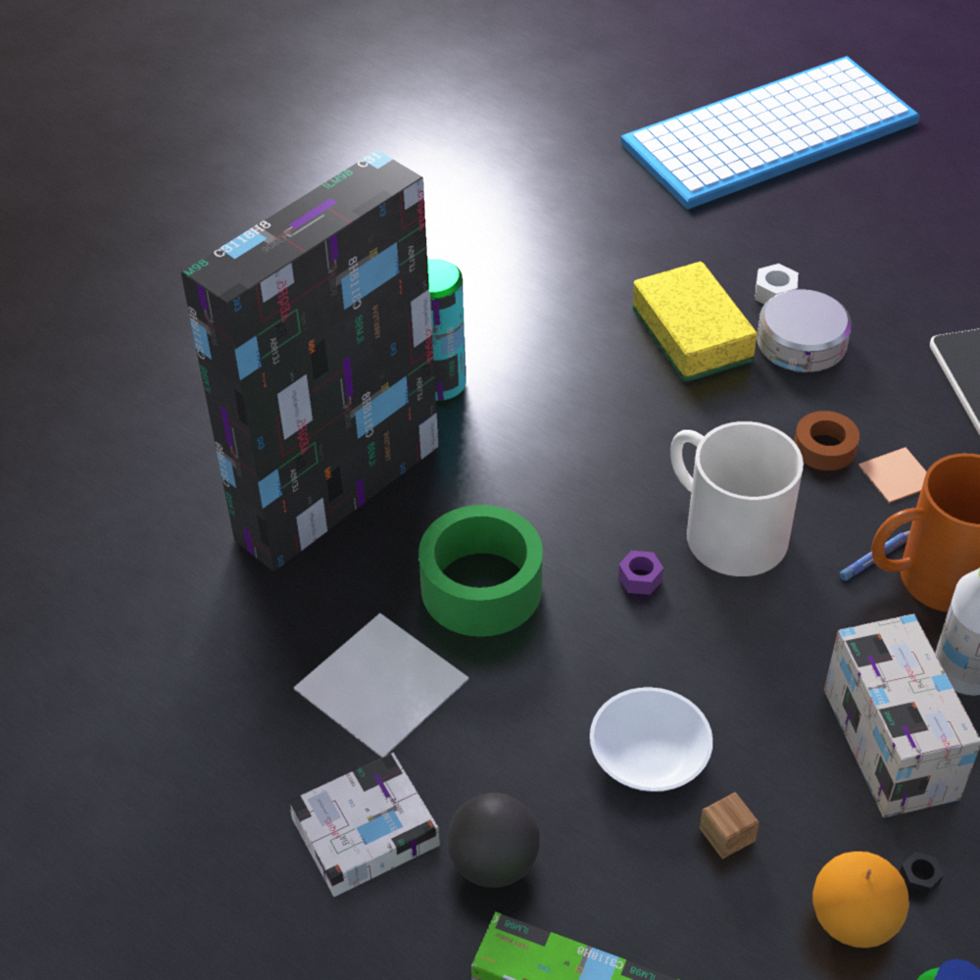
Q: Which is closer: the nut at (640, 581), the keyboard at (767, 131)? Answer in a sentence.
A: The nut is closer to the camera.
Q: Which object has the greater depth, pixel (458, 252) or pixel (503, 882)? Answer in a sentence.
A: My answer is pixel (458, 252).
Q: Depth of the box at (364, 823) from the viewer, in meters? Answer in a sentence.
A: It's roughly 1.21m from the lens.
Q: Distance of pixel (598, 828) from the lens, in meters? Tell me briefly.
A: Close to 1.23m.
